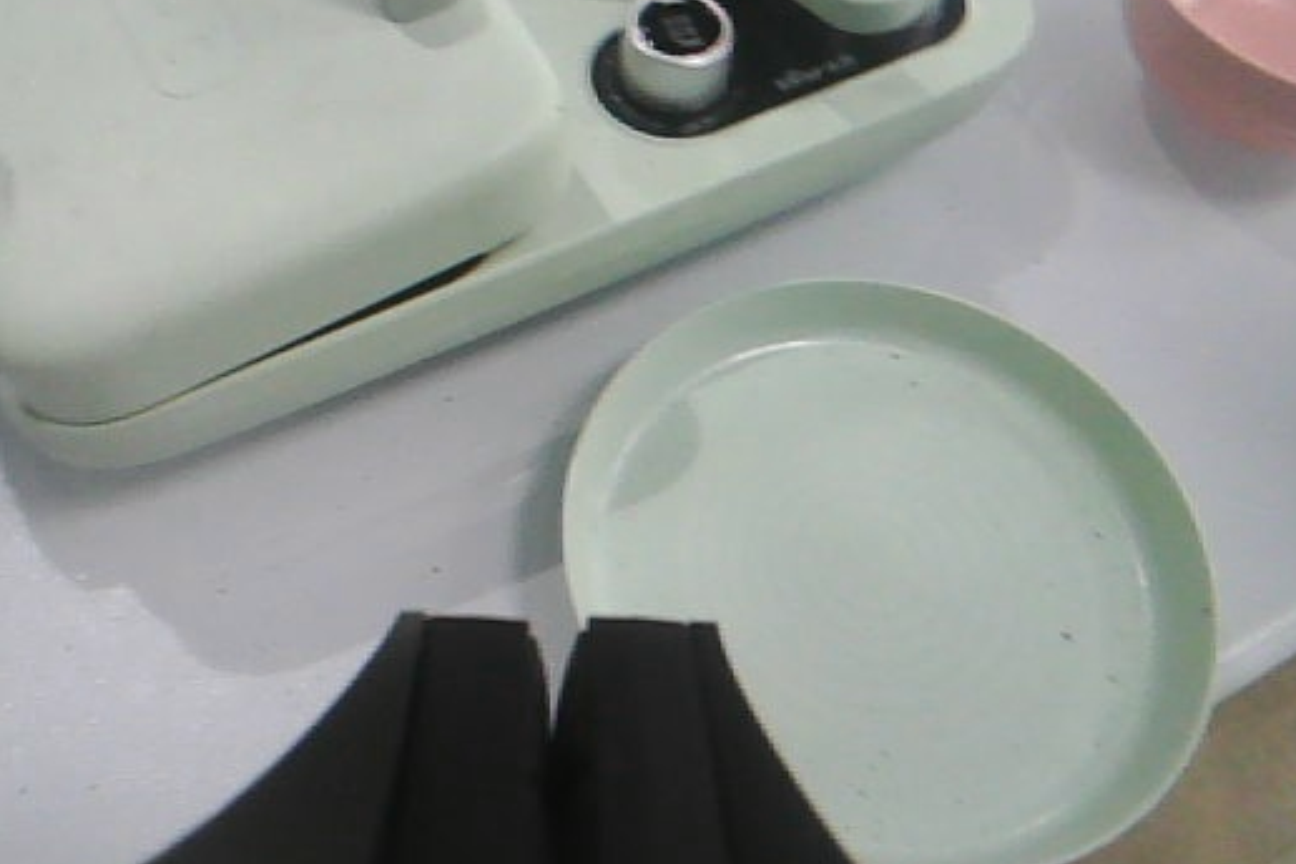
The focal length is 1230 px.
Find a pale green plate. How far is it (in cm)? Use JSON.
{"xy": [940, 551], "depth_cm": 37.1}
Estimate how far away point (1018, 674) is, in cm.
35.2
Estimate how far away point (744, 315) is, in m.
0.395
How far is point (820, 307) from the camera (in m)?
0.401
